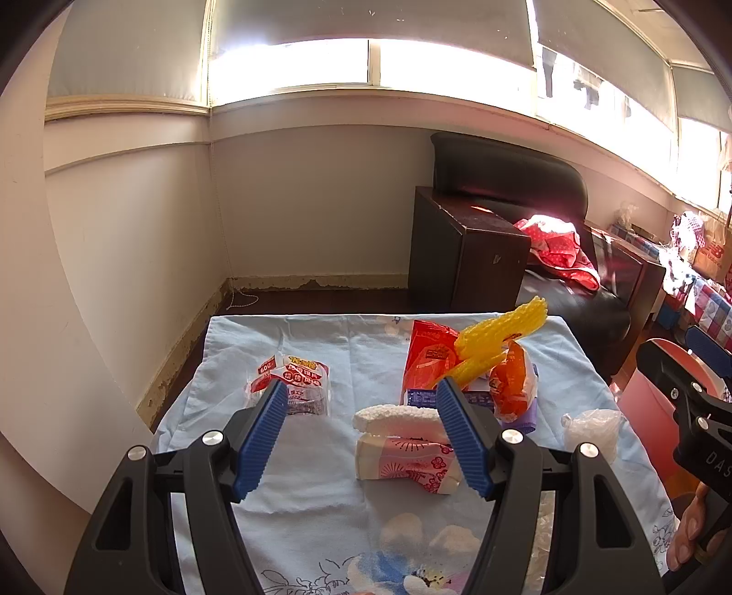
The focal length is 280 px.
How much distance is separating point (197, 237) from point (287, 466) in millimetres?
1177

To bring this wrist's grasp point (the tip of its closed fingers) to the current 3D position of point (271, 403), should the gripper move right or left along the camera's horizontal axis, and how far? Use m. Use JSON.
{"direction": "left", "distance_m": 0.034}

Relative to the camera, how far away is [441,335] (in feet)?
0.805

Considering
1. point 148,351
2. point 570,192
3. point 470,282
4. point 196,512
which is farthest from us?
point 570,192

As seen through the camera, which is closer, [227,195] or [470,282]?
[470,282]

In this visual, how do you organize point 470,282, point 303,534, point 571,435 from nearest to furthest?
point 303,534 < point 571,435 < point 470,282

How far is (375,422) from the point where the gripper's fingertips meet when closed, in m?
0.071

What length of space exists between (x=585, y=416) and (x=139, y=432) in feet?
2.521

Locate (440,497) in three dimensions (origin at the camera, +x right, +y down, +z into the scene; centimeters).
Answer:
(6.2, 15.0, 18.5)

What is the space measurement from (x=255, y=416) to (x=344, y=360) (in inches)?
9.36

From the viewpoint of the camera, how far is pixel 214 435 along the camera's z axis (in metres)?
0.071

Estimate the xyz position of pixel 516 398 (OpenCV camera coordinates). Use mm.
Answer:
(122, 70, 195)

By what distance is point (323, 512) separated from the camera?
17.3 cm

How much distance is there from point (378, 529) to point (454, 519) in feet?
0.194

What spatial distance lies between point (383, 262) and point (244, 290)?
75.6 centimetres

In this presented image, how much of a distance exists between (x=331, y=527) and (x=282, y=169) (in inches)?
50.09

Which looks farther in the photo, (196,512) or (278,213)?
(278,213)

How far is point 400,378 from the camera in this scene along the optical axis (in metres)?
0.300

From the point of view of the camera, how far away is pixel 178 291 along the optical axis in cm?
94.8

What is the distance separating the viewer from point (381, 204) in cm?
122.8

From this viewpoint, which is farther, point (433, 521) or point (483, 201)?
point (483, 201)

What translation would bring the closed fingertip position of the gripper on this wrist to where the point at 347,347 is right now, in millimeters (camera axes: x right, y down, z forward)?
(-19, 9, 209)

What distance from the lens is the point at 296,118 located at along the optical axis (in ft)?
3.160

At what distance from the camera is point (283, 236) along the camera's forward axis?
1.295m

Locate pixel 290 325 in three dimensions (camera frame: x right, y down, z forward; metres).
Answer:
(-0.095, 0.019, 0.357)

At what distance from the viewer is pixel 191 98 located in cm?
76.2

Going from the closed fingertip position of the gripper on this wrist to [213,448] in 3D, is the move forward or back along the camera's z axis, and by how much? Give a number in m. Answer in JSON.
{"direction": "back", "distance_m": 0.065}
